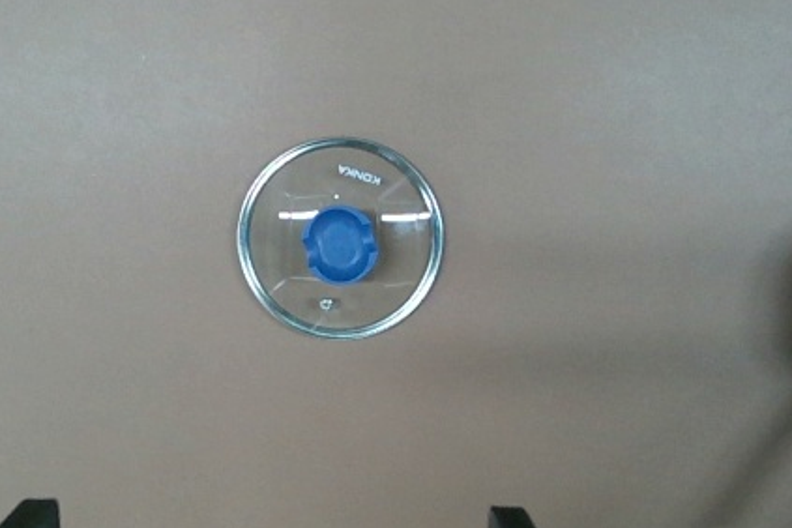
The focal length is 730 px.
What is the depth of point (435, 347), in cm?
63.0
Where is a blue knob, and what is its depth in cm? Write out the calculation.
Location: (337, 238)
Opposite edges: (340, 206), (340, 283)
Apparent size = 283 - 206 = 77 px
True size: about 6.0 cm
Depth = focal length * true size / apparent size = 730 * 6.0 / 77 = 56.9 cm
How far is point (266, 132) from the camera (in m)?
0.607
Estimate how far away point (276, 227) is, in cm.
61.8
